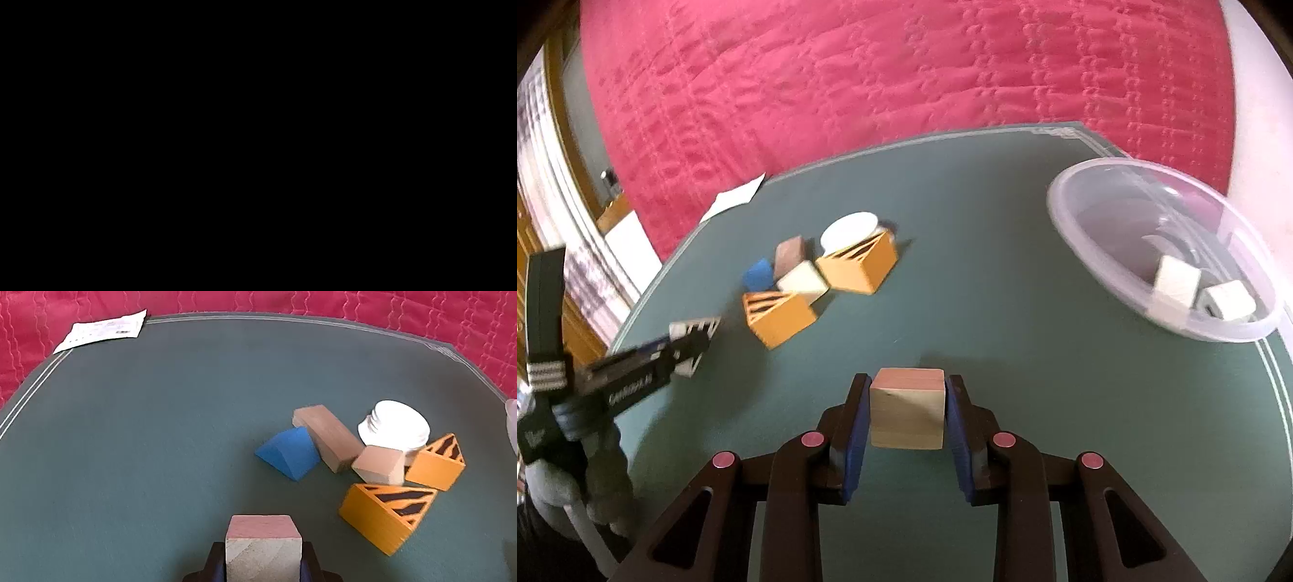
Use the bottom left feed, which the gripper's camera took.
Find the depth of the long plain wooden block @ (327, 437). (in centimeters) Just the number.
19.5
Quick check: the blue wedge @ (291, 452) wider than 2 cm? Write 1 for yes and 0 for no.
1
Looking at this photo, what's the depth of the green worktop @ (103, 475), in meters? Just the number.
0.174
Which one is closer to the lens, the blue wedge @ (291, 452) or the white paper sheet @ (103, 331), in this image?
blue wedge
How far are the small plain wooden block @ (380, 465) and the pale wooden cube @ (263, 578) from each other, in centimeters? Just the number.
11.1
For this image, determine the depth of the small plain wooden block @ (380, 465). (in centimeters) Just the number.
17.3
